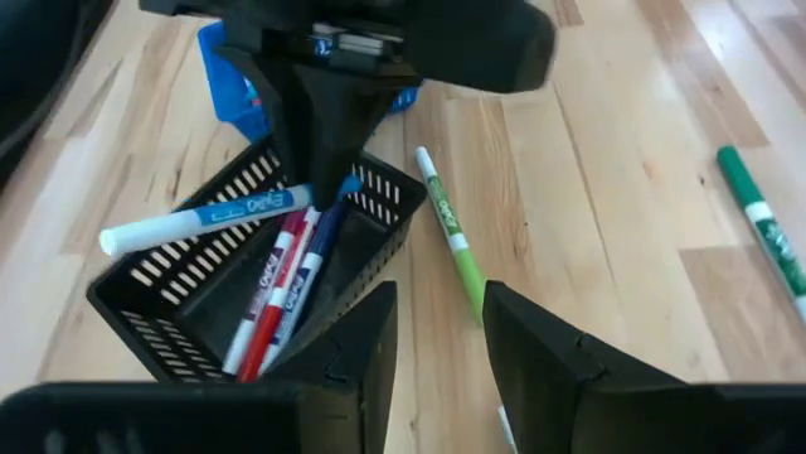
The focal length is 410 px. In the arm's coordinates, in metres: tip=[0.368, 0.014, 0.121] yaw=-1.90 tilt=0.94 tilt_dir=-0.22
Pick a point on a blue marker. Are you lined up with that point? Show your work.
Blue marker: pixel (141, 235)
Where the gripper would land, going straight down: (462, 399)
Gap right in the image ≈ -0.114 m
Gap up in the image ≈ 0.040 m
Image right, in the arm's axes = (cos(yaw), sin(yaw)) = (cos(-1.90), sin(-1.90)) = (-0.323, -0.946)
Image up, in the arm's axes = (-sin(yaw), cos(yaw)) = (0.946, -0.323)
Move = gap right · image right + gap up · image up = -0.114 · (-0.323, -0.946) + 0.040 · (0.946, -0.323) = (0.075, 0.095) m
Target = tip + move = (0.368, 0.014) + (0.075, 0.095) = (0.443, 0.109) m
Length of the move = √(0.075² + 0.095²) = 0.121 m
Lined up (within 0.02 m)? 0.121 ≥ 0.02, so no
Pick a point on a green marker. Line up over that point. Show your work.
Green marker: pixel (471, 276)
Where the gripper would land, going straight down: (462, 399)
Gap right in the image ≈ 0.011 m
Gap up in the image ≈ 0.066 m
Image right, in the arm's axes = (cos(yaw), sin(yaw)) = (cos(-1.90), sin(-1.90)) = (-0.323, -0.946)
Image up, in the arm's axes = (-sin(yaw), cos(yaw)) = (0.946, -0.323)
Move = gap right · image right + gap up · image up = 0.011 · (-0.323, -0.946) + 0.066 · (0.946, -0.323) = (0.059, -0.032) m
Target = tip + move = (0.368, 0.014) + (0.059, -0.032) = (0.427, -0.018) m
Length of the move = √(0.059² + (-0.032)²) = 0.067 m
Lined up to begin with (within 0.02 m)? 0.067 ≥ 0.02, so no
